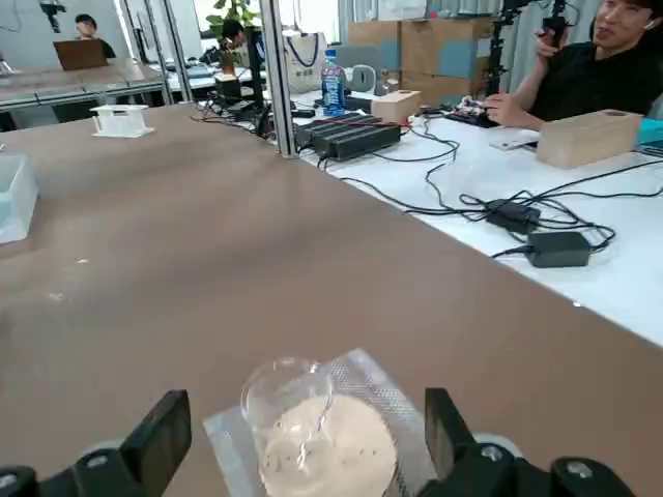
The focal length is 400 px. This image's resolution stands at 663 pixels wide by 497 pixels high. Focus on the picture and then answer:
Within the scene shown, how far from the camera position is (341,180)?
972mm

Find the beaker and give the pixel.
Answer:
(287, 391)

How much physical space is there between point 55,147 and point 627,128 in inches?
70.80

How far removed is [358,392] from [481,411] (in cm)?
19.4

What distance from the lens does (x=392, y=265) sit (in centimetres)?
64.5

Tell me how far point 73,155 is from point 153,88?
55.02 inches

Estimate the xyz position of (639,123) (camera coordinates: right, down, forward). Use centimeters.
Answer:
(78.7, -32.5, 102.1)

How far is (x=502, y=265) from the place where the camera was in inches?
24.52

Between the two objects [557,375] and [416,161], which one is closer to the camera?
[557,375]

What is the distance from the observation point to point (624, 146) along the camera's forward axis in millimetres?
1026

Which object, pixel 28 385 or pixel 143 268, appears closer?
pixel 28 385

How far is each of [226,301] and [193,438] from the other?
22.1 centimetres

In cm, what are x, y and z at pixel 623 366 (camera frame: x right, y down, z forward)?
(32.3, 12.9, 44.2)

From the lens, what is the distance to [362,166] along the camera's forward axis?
106.3 cm

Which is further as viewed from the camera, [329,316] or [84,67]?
[84,67]

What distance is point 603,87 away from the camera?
1.369m

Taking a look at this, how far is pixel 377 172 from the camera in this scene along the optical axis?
1.010m

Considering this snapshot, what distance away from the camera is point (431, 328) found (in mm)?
514
